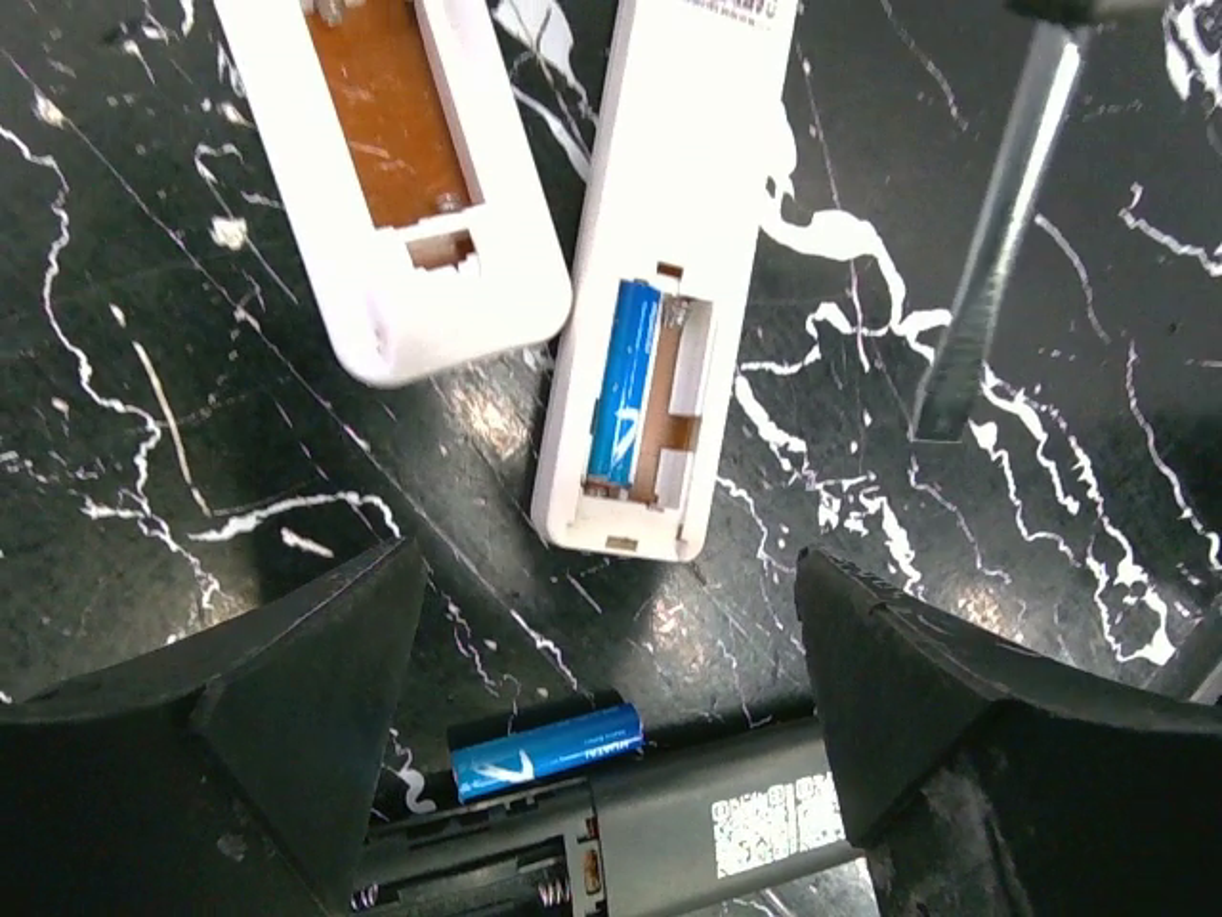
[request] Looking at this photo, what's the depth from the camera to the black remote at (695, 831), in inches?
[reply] ~6.7 in
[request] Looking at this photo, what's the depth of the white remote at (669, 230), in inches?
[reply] ~6.1 in
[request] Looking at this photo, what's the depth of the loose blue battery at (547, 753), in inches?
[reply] ~6.5 in
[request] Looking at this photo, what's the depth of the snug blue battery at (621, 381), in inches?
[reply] ~6.3 in
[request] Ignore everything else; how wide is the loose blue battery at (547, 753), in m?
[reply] ~0.010 m
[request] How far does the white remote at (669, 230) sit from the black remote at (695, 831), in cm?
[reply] ~13.4 cm
